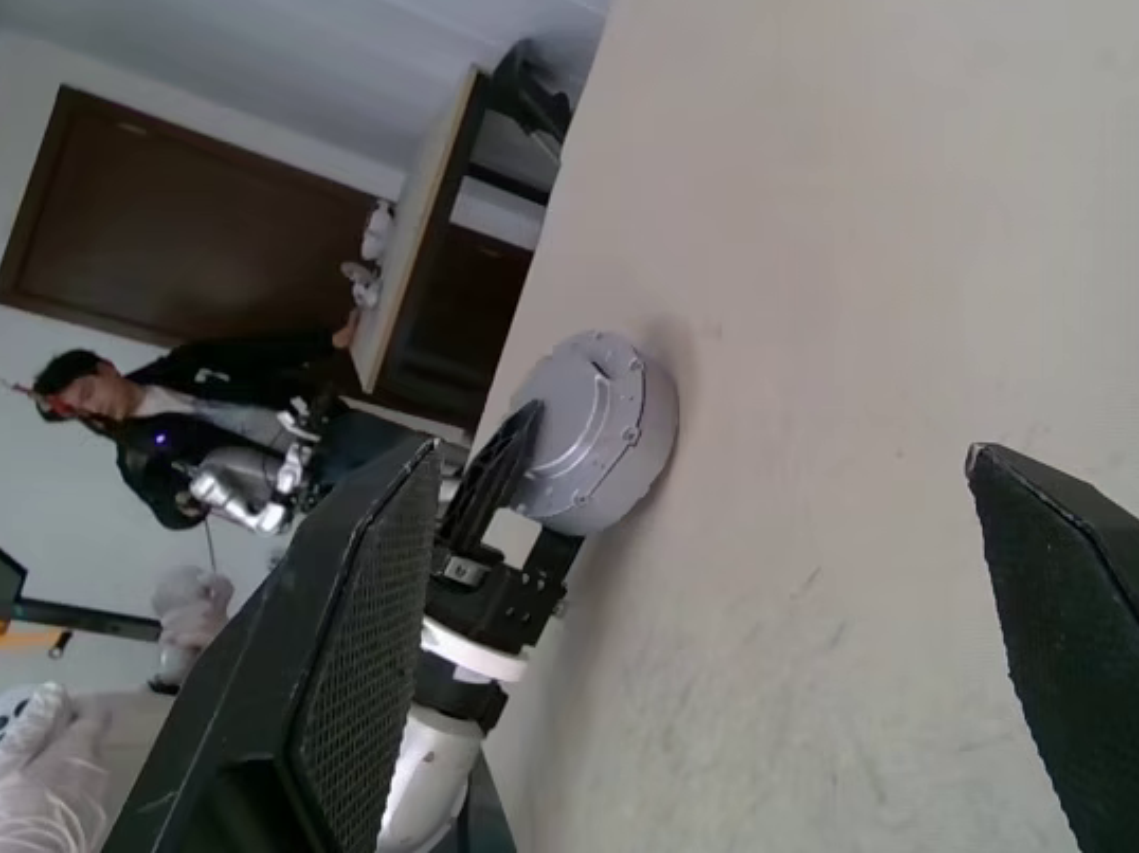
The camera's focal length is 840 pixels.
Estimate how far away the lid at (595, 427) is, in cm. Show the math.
Real size: about 8.9 cm
Edge pixels: (593, 534), (597, 331)
Apparent size = sqrt((597 - 593)^2 + (534 - 331)^2) = 203 px
Distance = focal length * real size / apparent size = 840 * 8.9 / 203 = 36.8 cm
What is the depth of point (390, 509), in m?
0.086
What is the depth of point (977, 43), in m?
0.243
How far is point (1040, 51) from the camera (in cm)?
22.0
